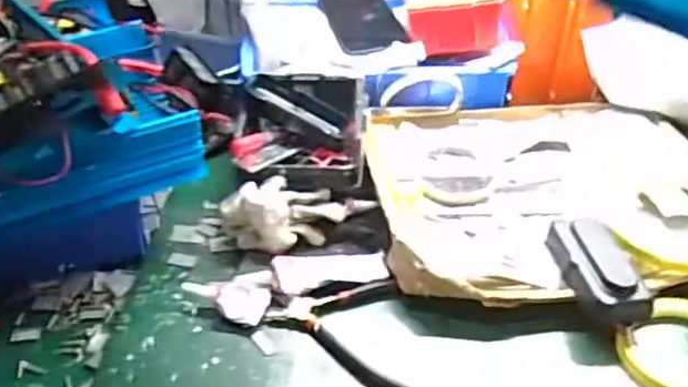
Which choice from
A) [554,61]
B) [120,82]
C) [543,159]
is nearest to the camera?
[120,82]

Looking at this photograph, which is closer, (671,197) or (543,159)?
(671,197)

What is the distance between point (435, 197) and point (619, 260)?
16.0 centimetres

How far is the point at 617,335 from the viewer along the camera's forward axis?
1.707ft

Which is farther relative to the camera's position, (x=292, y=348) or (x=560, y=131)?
(x=560, y=131)

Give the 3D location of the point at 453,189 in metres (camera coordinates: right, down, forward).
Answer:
(0.103, -0.004, 0.645)

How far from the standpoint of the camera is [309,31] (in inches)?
29.84

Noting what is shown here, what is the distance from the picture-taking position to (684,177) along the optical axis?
637 millimetres

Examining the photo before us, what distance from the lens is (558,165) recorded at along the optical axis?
0.678 metres

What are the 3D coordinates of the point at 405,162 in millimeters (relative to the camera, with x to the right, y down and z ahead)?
(59, -30, 659)

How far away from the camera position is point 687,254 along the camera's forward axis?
585mm

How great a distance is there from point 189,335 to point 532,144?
0.400 meters

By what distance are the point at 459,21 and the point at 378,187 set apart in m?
0.217

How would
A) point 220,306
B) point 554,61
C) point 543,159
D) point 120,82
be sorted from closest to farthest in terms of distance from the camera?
1. point 120,82
2. point 220,306
3. point 543,159
4. point 554,61

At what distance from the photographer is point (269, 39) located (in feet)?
2.446

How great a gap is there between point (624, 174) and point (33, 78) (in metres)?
0.524

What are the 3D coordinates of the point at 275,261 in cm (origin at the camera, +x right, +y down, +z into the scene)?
(-5.9, 5.8, 56.5)

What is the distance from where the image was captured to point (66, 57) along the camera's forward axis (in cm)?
43.7

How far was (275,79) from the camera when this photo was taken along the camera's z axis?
0.671 metres

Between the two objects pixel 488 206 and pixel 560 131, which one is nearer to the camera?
pixel 488 206

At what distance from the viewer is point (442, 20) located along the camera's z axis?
71.3 cm

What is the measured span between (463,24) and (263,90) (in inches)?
8.75

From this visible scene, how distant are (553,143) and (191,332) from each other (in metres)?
0.416
